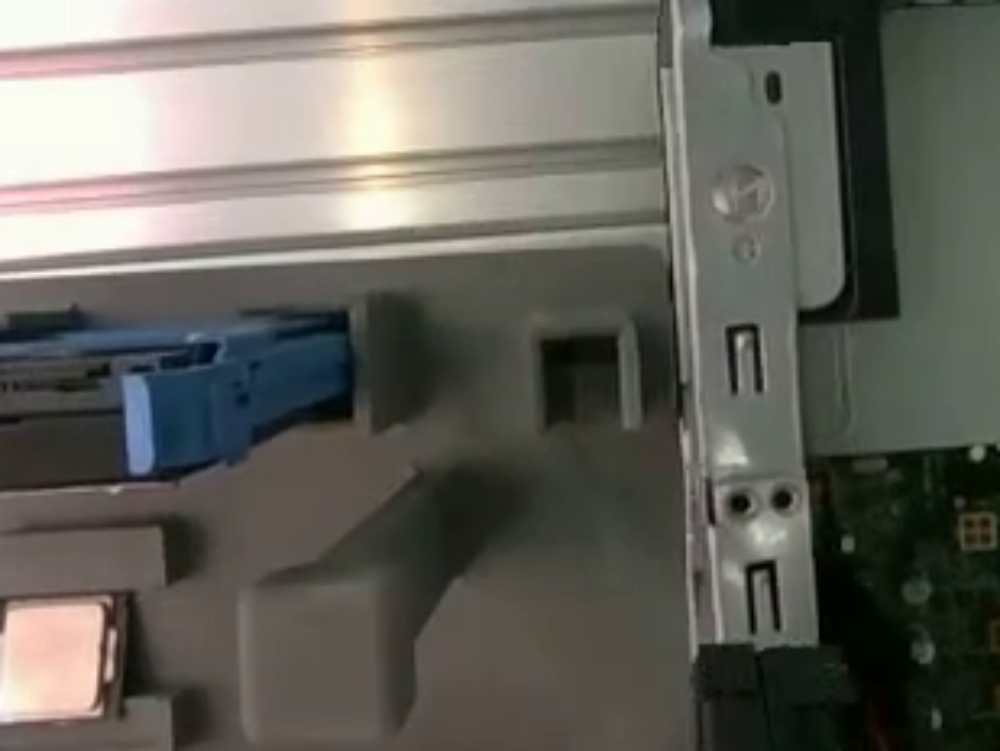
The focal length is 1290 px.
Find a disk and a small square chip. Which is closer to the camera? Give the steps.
Disk: pixel (11, 386), depth ≈ 22.1 cm
Small square chip: pixel (56, 658), depth ≈ 35.3 cm
Depths: 22.1 < 35.3
Closer to the camera: disk
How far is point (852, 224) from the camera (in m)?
0.209
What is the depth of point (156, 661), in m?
0.362
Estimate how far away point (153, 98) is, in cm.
37.8
